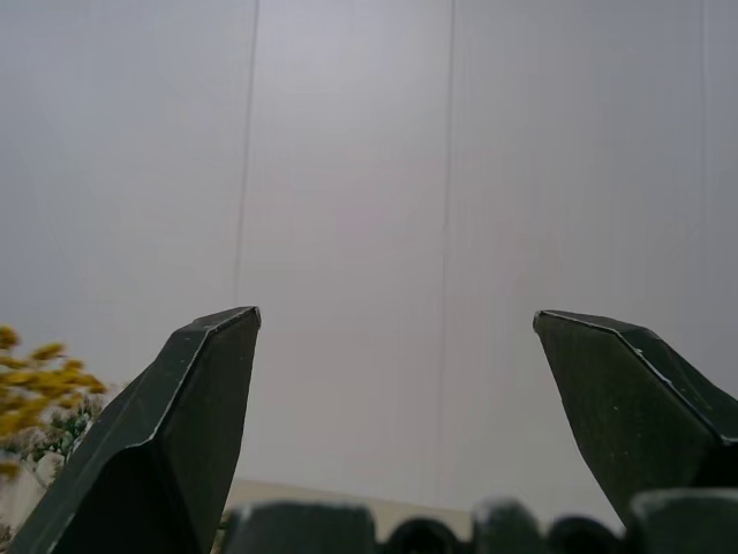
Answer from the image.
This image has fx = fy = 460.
- What's the camera's distance to the spot at pixel (61, 45)?
(1) 49.0 cm
(2) 91.0 cm
- (2) 91.0 cm
- How far does the spot at pixel (172, 219) lie from the point of view of this shot?
(1) 83.4 cm
(2) 173.5 cm
(3) 750.3 cm
(4) 360.8 cm
- (1) 83.4 cm
- How big is the depth gap between the spot at pixel (441, 236) and the spot at pixel (85, 442)?
(1) 68.5 cm
(2) 33.7 cm
(3) 139.5 cm
(4) 284.0 cm
- (1) 68.5 cm
- How far does the spot at pixel (430, 224) lie from the point of view of this shot?
(1) 74.9 cm
(2) 157.2 cm
- (1) 74.9 cm
- Does the spot at pixel (181, 409) or the spot at pixel (419, 200) sit farther from the camera?
(1) the spot at pixel (181, 409)
(2) the spot at pixel (419, 200)
- (2) the spot at pixel (419, 200)
